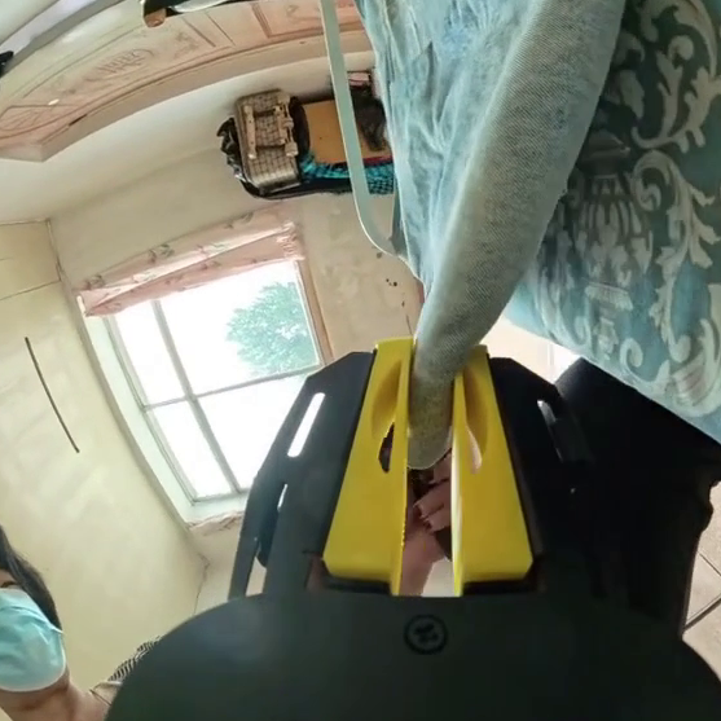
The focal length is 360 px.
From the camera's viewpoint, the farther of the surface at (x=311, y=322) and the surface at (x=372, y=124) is the surface at (x=311, y=322).
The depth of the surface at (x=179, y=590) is 3.81 metres.
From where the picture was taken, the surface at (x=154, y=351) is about 3.81 metres away.
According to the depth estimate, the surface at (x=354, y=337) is 3.72 metres from the camera.
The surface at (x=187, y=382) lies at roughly 3.96 metres from the camera.
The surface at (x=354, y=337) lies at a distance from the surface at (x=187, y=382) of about 2.00 metres.
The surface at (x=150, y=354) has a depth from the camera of 3.82 metres.
